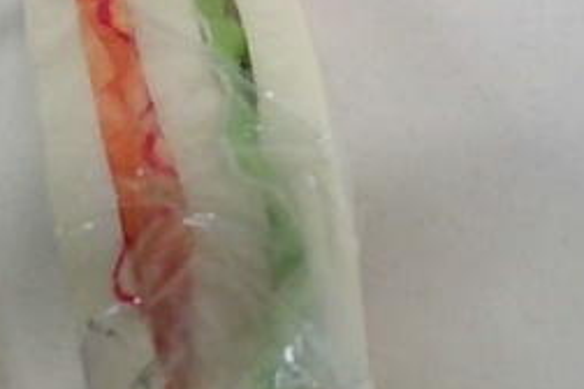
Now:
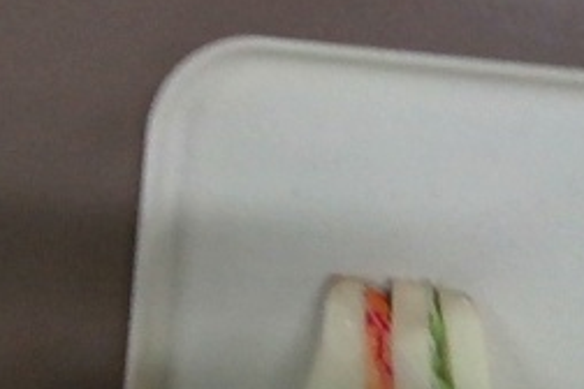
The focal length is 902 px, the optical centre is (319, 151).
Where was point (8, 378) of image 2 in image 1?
out of view
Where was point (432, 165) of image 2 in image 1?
out of view
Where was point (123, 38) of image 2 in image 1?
out of view
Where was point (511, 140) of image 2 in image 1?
out of view
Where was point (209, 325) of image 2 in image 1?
out of view
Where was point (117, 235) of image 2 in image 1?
out of view
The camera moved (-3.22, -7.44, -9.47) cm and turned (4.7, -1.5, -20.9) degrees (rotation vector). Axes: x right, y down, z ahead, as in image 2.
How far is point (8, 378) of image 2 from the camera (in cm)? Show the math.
Match in image 1: out of view, so can't triangulate
Depth ≈ 30.7 cm
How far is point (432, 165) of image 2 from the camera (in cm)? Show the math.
Match in image 1: out of view, so can't triangulate
Depth ≈ 28.8 cm
